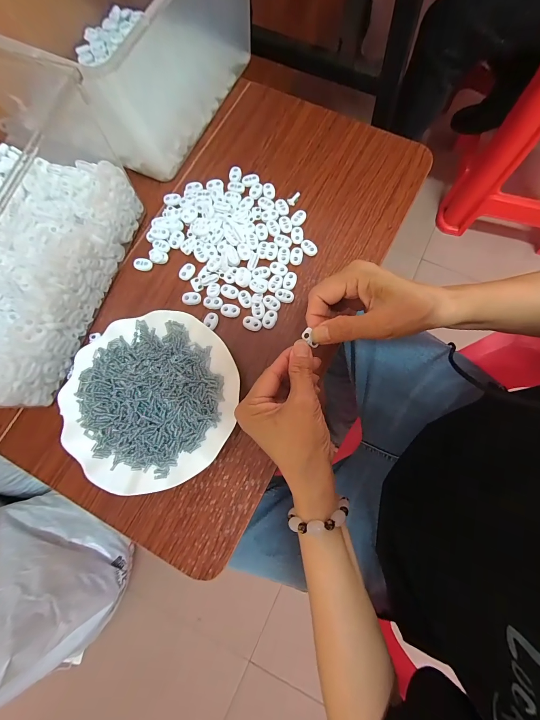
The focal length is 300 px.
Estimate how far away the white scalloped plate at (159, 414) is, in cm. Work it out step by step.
Endpoints: (148, 312), (148, 494)
Physical span ≈ 19.7 cm
Span in pixels = 494 − 312 = 182 px
Depth = focal length × physical span ÷ span in pixels = 300 × 19.7 ÷ 182 = 32.5 cm
